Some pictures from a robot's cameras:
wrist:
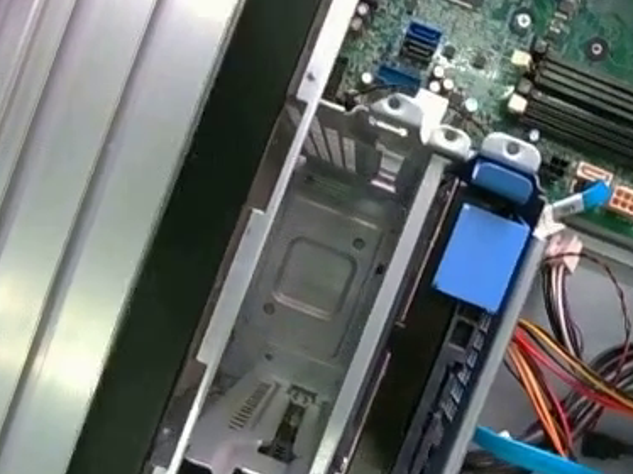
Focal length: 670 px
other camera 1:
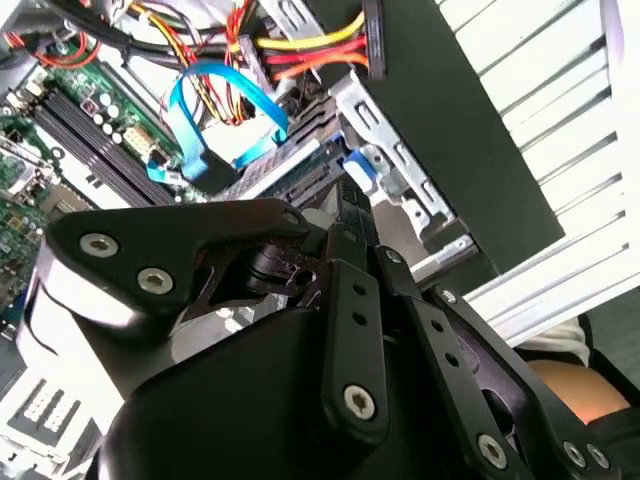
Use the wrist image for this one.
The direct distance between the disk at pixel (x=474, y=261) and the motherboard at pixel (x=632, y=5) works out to 8.4 in.
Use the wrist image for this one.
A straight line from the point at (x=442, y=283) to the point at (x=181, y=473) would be 3.5 in long.
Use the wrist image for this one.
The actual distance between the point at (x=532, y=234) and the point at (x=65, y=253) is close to 10.1 in.
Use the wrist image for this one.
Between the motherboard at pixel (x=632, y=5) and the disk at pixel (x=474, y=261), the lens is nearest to the disk.
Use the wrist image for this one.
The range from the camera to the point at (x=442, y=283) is 7.5 in.
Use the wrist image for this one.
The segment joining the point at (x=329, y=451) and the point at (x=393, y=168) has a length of 4.7 in.
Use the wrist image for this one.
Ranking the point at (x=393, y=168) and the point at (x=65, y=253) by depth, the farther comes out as the point at (x=65, y=253).
